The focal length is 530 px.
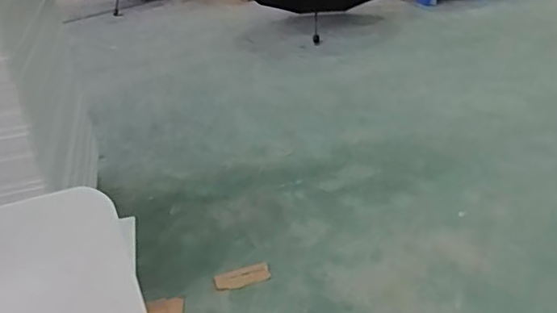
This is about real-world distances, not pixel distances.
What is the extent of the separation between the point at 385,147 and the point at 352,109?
0.499 m

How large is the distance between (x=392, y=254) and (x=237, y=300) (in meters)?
0.509

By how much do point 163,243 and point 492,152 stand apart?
1395 mm

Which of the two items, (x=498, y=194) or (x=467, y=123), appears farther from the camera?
(x=467, y=123)

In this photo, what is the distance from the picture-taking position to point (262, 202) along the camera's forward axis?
6.450ft

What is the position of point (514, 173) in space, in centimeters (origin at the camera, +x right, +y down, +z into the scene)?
(90.4, 6.3, 204.4)

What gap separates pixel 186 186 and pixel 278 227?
50.2 cm

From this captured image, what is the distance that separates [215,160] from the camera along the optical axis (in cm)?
235.5

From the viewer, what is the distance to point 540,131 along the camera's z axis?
7.947 feet

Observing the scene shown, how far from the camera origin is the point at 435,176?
2.075 metres

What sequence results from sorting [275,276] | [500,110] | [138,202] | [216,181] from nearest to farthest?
[275,276]
[138,202]
[216,181]
[500,110]

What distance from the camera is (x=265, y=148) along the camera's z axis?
2.416 meters

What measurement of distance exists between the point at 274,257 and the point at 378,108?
137.6 cm

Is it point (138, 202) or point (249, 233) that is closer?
point (249, 233)

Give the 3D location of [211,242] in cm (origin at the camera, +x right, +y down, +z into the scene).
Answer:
(-22.0, 28.1, 174.3)

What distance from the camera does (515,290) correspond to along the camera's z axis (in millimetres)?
1429

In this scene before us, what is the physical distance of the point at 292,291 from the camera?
150.1 centimetres

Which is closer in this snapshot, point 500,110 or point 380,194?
point 380,194

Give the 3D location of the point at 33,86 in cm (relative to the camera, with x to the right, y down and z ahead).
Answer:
(-54.1, -15.4, 117.9)

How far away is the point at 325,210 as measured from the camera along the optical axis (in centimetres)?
185.0

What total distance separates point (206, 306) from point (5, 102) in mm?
731

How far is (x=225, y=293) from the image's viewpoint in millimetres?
1508

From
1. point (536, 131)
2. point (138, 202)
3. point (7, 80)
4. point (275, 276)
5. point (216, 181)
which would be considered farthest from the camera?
point (536, 131)
